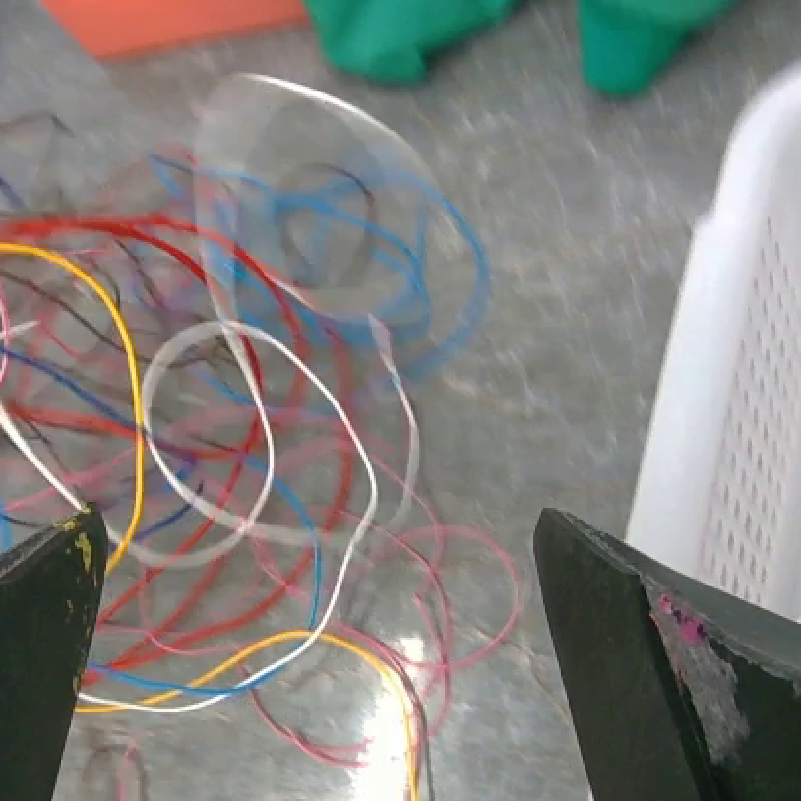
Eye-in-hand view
Along the tool's pointing axis, how far past the tip is the green garment at (386, 8)?
0.355 meters
Looking at the gripper, is the green garment at (386, 8) off to its left or its right?
Right
